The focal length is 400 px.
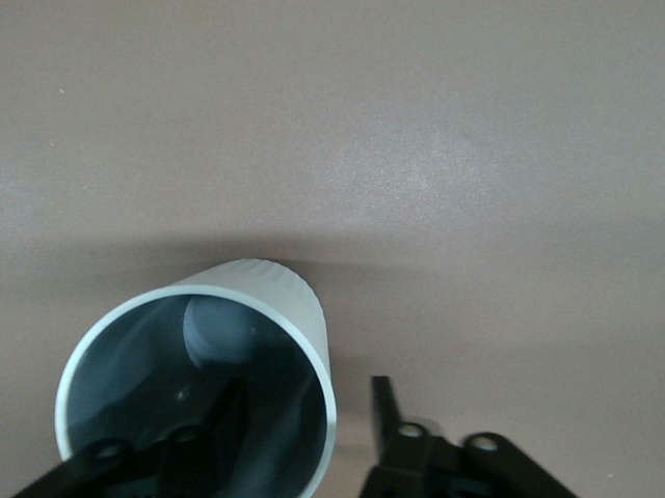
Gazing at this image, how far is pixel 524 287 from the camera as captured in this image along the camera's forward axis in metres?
0.207

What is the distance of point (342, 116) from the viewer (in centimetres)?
19.6

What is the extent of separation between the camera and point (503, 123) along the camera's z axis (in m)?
0.198

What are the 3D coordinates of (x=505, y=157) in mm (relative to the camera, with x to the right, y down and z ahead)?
(85, -47, 199)

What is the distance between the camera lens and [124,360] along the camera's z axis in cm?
15.4

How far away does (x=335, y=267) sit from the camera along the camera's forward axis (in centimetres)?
20.4

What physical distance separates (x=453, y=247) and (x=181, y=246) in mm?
137

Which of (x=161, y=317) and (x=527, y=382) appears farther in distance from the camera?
(x=527, y=382)

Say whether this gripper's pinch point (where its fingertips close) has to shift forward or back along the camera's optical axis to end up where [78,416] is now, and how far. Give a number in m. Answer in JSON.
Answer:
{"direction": "back", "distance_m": 0.037}

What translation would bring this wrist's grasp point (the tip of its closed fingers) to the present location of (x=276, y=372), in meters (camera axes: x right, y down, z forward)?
(-0.020, 0.004, 0.046)

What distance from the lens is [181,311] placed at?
20.2 centimetres

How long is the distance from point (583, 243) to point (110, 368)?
8.75 inches

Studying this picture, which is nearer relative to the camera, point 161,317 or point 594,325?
point 161,317

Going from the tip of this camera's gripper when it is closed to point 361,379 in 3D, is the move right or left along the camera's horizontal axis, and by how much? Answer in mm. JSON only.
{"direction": "right", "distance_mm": 24}

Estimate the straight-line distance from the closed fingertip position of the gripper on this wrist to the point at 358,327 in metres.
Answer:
0.053

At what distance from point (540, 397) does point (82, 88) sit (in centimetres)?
28.1

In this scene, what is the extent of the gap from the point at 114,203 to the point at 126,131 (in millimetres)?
36

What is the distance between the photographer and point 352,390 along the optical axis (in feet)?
0.693

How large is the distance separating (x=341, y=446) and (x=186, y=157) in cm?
17.1

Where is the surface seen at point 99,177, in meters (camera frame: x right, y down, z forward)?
(-0.117, -0.036, 0.197)

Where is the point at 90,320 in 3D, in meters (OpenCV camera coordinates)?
(-0.126, 0.036, 0.206)

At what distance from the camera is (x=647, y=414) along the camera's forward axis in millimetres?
214

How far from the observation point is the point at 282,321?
130 mm
